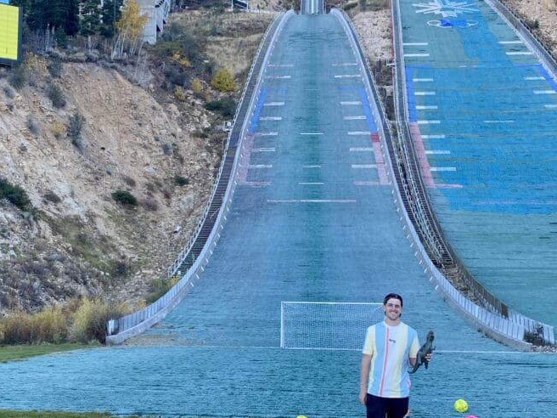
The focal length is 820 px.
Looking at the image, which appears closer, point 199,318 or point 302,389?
point 302,389

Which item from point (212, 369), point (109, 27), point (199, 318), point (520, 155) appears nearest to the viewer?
point (212, 369)

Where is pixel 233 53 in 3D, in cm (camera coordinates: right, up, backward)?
(-361, 1233, -6493)

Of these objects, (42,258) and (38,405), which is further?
(42,258)

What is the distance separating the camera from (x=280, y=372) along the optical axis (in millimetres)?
16203

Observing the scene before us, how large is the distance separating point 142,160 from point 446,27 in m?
34.0

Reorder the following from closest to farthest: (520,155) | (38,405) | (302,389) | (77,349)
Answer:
(38,405)
(302,389)
(77,349)
(520,155)

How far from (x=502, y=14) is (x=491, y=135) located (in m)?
25.9

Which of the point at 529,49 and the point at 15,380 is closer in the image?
the point at 15,380

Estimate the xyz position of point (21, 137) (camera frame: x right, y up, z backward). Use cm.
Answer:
(-1242, 347, -3919)

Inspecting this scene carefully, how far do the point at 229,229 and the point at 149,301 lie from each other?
892 cm

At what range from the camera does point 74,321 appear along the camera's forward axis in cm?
2453

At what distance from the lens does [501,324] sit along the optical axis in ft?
74.5

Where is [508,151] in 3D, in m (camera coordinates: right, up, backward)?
(12.64, 3.15, -45.48)

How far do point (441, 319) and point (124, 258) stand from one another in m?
16.0

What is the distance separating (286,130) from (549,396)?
3773 centimetres

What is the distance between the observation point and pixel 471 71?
190 ft

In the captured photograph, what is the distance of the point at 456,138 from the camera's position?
47.9 meters

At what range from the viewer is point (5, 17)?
4202cm

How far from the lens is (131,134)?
153 feet

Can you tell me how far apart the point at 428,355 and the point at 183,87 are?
164 ft

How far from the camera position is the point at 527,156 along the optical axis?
44.7 metres

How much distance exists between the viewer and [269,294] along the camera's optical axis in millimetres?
28227
